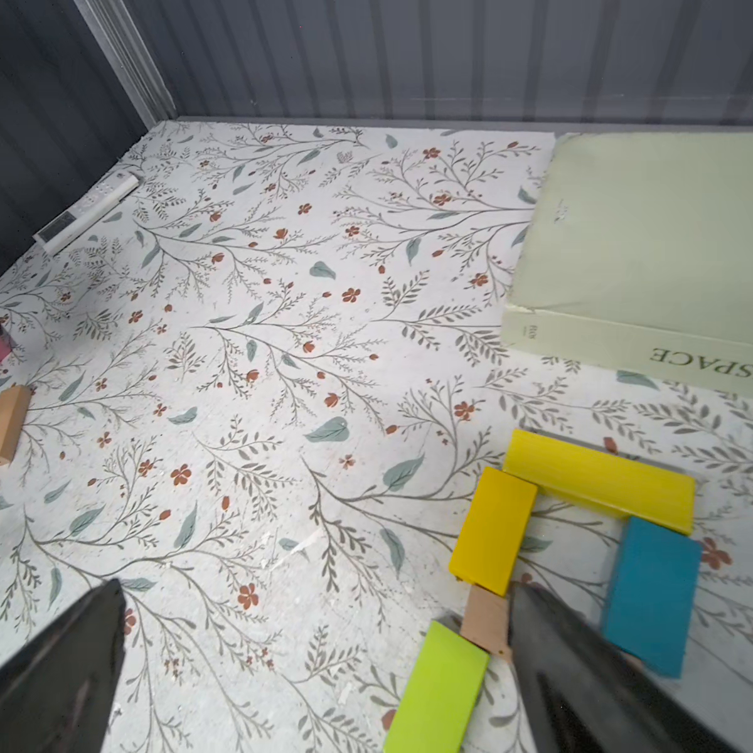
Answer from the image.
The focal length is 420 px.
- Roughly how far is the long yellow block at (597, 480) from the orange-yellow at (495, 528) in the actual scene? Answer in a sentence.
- The straight-line distance between the long yellow block at (597, 480) and the orange-yellow at (495, 528) is 2.4 in.
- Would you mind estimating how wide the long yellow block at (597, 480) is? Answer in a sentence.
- To fit around the long yellow block at (597, 480), the fingers should spread 1.2 in.
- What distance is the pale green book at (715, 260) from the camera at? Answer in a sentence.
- Relative to the camera, the pale green book at (715, 260) sits at a depth of 10.0 in.
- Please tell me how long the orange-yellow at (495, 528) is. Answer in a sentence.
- Measured end to end, the orange-yellow at (495, 528) is approximately 2.4 in.
